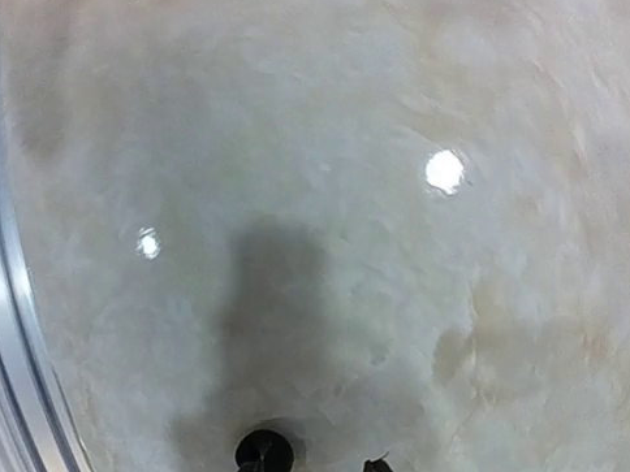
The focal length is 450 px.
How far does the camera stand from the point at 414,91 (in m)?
0.176

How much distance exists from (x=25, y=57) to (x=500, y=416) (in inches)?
12.05

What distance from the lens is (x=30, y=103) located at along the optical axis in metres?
0.198

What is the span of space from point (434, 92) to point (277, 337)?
0.123 metres

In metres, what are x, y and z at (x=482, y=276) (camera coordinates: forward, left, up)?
(0.176, -0.070, -0.016)

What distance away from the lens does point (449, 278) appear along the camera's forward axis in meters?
0.178

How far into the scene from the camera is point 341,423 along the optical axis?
0.186 metres

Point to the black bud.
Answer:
[264, 451]

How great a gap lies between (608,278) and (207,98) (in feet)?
0.646

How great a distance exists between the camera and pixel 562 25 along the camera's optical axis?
166mm

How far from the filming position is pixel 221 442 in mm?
193

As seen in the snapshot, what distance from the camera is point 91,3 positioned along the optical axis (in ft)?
0.629

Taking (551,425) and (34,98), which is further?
(34,98)

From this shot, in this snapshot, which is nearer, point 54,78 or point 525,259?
point 525,259

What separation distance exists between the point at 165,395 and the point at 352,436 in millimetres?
90

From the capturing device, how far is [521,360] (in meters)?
0.176

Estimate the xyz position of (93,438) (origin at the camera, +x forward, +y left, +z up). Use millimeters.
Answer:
(203, 120, -109)
